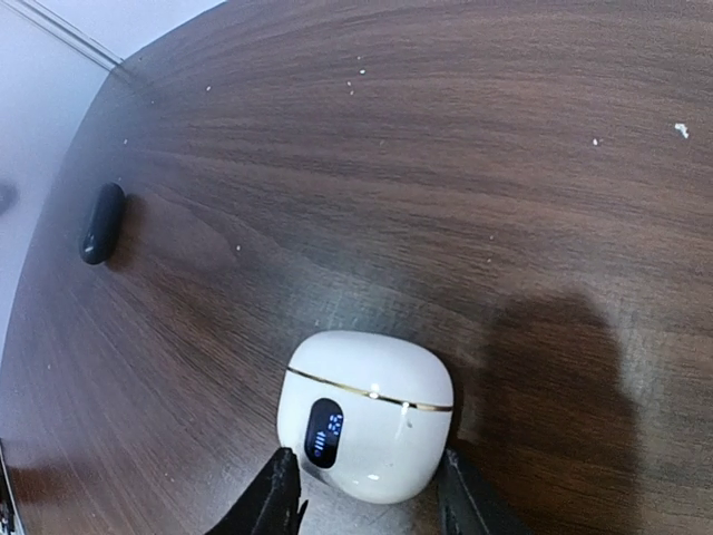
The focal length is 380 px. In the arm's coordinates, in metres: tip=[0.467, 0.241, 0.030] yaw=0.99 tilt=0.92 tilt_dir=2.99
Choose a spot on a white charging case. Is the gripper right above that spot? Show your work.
White charging case: at (364, 411)
Spot straight below the gripper: (367, 467)
Offset right in the picture ≈ 0.005 m
Offset up in the picture ≈ 0.015 m
Picture right, in the arm's axes = (cos(yaw), sin(yaw)) = (cos(0.99), sin(0.99)) = (0.549, 0.836)
Picture up, in the arm's axes = (-sin(yaw), cos(yaw)) = (-0.836, 0.549)
Move = offset right × picture right + offset up × picture up = 0.005 × (0.549, 0.836) + 0.015 × (-0.836, 0.549) = (-0.010, 0.012) m
New position = tip + move = (0.467, 0.241) + (-0.010, 0.012) = (0.457, 0.253) m
Length of the move = √((-0.010)² + 0.012²) = 0.016 m
Lined up (within 0.02 m)? 0.016 < 0.02, so yes
